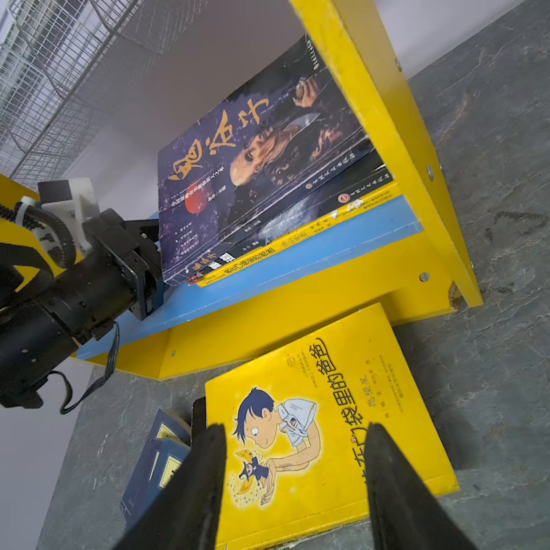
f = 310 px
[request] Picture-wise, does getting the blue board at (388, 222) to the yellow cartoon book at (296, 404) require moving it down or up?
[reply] down
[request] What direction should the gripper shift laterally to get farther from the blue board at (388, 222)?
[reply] left
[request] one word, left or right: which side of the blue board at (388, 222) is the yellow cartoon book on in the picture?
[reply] left
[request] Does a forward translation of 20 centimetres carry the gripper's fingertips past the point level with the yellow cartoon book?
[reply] yes
